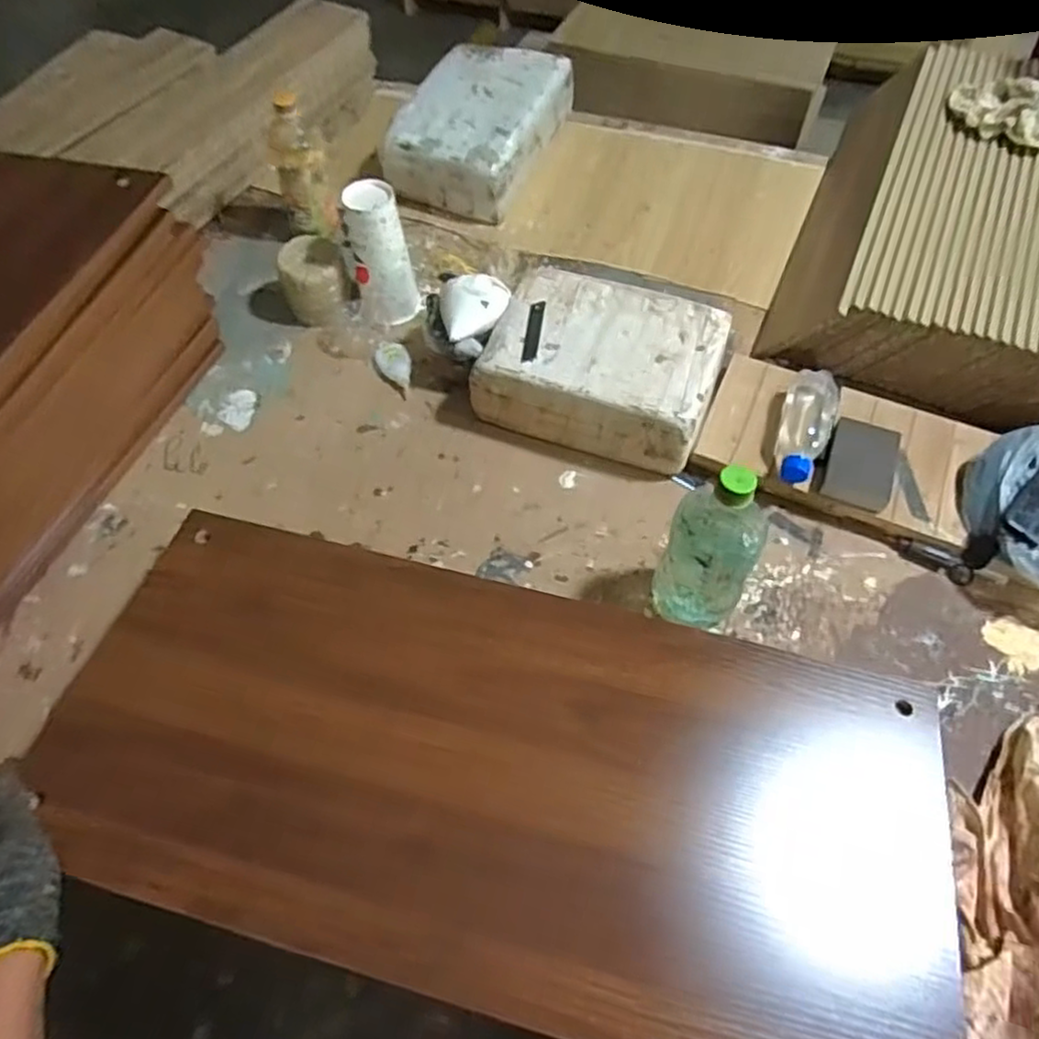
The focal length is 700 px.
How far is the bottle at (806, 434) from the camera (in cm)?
78.1
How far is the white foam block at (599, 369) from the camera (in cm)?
81.5
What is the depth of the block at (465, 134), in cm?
105.6
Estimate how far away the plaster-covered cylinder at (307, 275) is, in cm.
91.1
